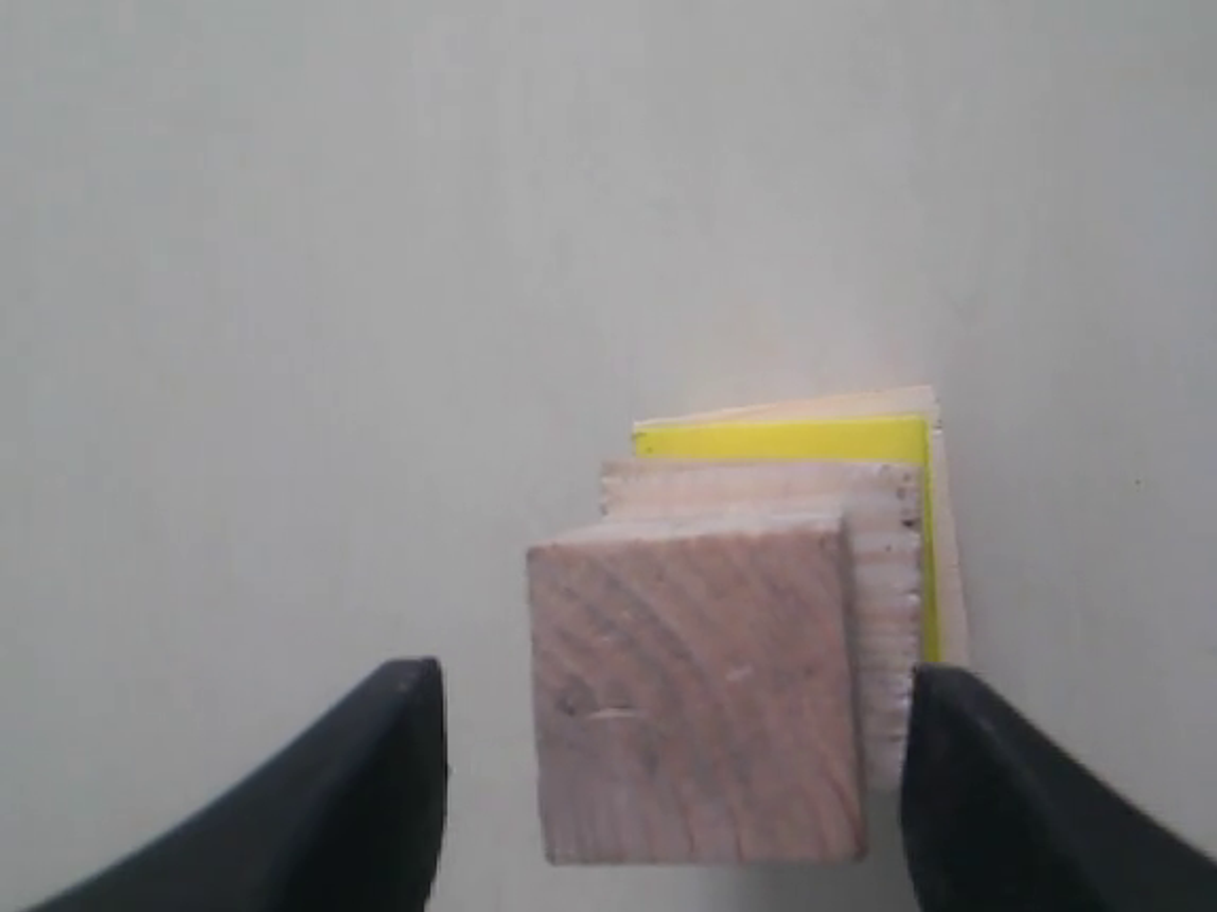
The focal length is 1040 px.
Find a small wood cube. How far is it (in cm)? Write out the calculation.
Location: (690, 637)
Edges: (534, 699), (852, 684)
Size in the image = sqrt((852 - 534)^2 + (699 - 684)^2) = 318 px
Actual size ≈ 3.8 cm
Depth = focal length * actual size / size in the image = 1040 * 3.8 / 318 = 12.4 cm
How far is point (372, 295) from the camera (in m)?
0.376
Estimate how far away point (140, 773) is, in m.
0.387
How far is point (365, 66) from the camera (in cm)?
37.8
